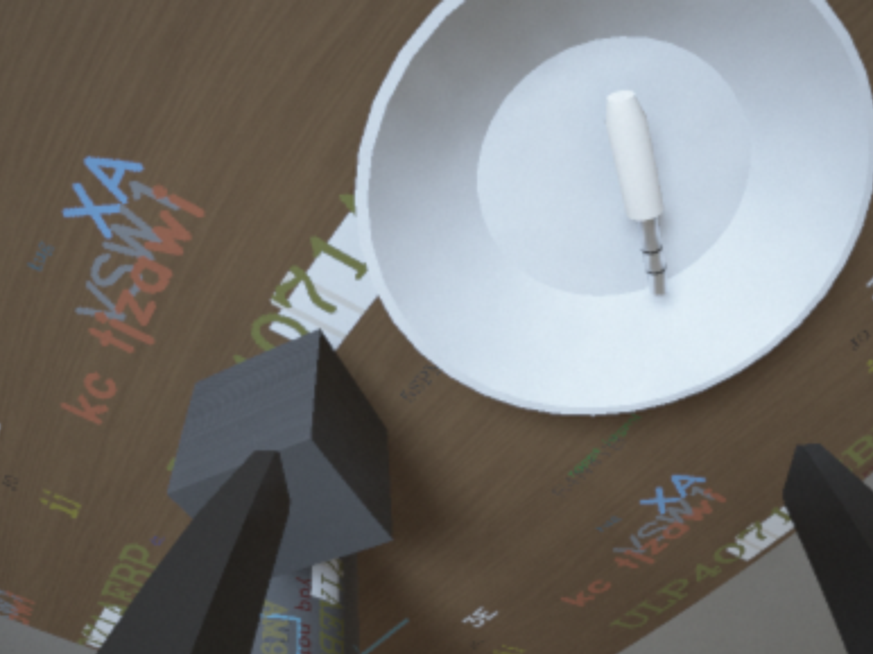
Question: Determine if the end effector, advanced 5cm along its pointing direction, would still be short of the plate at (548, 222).
Answer: Yes.

Question: Does the cube lie left or right of the jaws?
Answer: Left.

Question: How far does the hand have to reach forward to get level with the cube, in centimeters?
Answer: Approx. 5.2cm.

Question: Which is closer to the gripper's jaws: the spot at (799, 238), or the plug?
Answer: The plug.

Question: how much further does the gripper need to advance to be level with the spot at (30, 365)
Answer in centimeters.
Answer: Approx. 8.6cm.

Question: How far does the plate sit to either side of the jaws, in centimeters?
Answer: Right: 0.9cm.

Question: Which way should I jog the tool to line it up with the spot at (30, 365), left or right?
Answer: Left.

